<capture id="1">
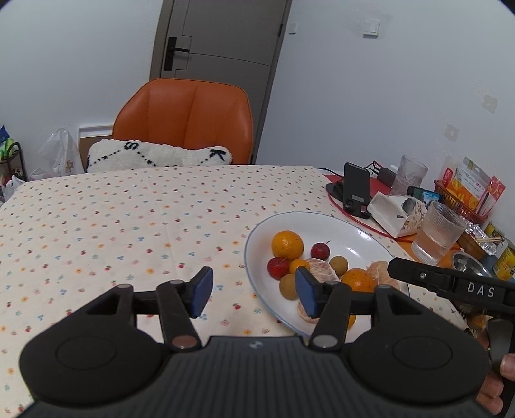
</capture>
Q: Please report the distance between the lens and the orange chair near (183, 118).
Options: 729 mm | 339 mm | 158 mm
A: 729 mm
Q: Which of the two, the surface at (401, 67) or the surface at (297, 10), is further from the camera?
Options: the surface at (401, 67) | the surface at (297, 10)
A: the surface at (297, 10)
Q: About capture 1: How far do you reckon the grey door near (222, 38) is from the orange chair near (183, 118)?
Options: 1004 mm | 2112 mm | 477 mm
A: 1004 mm
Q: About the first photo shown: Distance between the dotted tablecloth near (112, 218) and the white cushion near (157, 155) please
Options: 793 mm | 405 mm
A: 405 mm
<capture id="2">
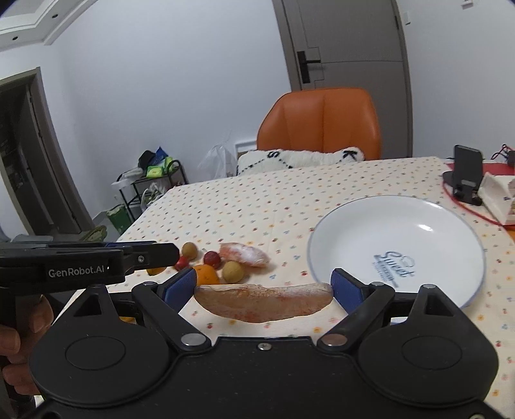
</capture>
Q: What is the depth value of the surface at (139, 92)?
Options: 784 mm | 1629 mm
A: 1629 mm
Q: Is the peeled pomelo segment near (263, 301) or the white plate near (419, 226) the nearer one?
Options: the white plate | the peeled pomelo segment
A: the peeled pomelo segment
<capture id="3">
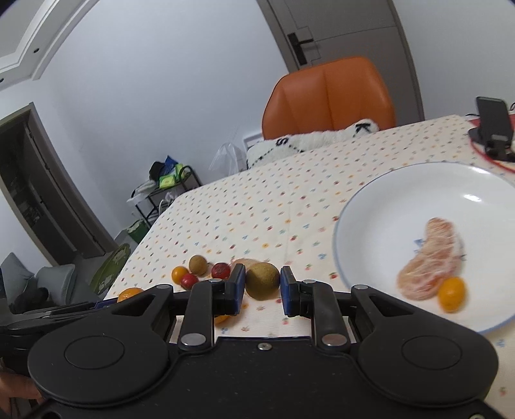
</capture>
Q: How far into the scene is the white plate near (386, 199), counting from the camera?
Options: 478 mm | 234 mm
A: 234 mm
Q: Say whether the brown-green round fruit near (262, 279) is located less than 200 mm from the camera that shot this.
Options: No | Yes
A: Yes
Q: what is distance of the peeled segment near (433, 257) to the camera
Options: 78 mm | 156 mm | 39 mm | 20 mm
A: 156 mm
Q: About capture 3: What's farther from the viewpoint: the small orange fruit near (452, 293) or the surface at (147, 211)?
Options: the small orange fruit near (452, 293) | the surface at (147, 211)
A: the surface at (147, 211)
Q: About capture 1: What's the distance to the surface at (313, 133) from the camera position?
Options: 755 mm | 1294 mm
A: 1294 mm
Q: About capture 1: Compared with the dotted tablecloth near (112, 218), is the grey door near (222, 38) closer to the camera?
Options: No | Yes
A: No
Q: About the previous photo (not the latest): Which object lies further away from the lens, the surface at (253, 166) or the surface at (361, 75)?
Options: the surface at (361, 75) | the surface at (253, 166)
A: the surface at (361, 75)
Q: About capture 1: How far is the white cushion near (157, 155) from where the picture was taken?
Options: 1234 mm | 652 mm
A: 652 mm
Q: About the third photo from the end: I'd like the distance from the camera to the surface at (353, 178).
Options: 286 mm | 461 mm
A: 461 mm
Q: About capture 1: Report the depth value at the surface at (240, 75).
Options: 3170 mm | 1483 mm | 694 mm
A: 1483 mm
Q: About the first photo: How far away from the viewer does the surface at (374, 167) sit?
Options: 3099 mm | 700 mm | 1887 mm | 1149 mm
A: 700 mm
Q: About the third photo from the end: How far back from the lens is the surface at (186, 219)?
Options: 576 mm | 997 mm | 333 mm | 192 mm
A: 333 mm
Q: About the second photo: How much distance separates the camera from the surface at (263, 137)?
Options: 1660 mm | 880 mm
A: 880 mm
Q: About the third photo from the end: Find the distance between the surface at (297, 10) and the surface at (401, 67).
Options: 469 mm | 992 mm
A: 992 mm
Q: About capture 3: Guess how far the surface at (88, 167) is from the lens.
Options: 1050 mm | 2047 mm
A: 2047 mm
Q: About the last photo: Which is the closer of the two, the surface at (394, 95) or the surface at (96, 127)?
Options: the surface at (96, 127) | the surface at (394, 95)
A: the surface at (394, 95)
